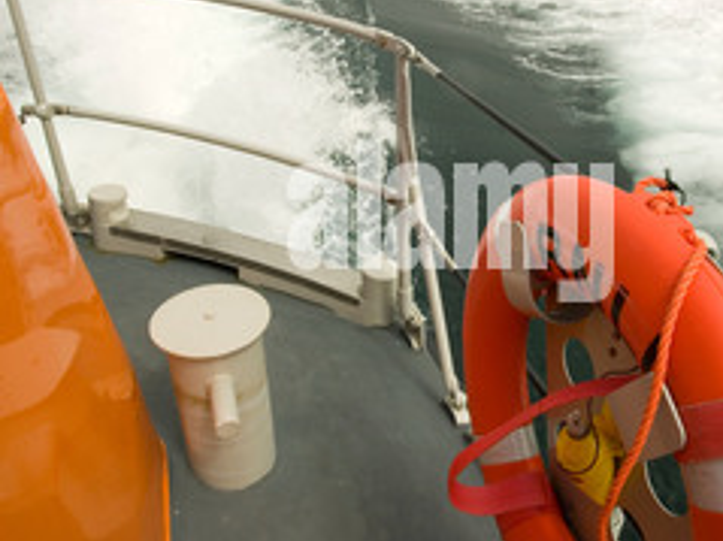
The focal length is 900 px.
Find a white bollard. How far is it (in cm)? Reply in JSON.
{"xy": [219, 379], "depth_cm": 144.1}
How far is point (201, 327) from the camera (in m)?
1.462
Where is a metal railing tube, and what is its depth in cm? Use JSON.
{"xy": [422, 237], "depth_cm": 171.5}
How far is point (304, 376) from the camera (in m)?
1.880
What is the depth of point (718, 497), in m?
1.016
